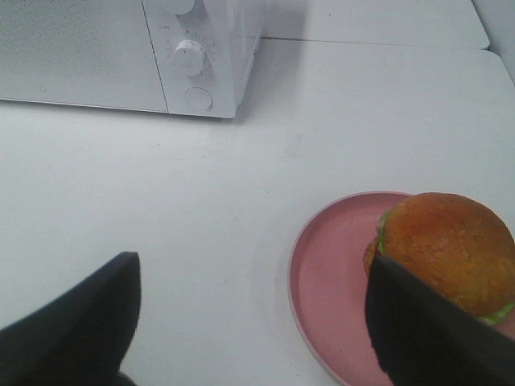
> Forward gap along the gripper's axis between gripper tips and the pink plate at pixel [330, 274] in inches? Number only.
8.9
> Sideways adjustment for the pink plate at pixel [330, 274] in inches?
3.0 to the right
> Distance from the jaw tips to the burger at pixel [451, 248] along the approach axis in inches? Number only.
6.2
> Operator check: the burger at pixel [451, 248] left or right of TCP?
right
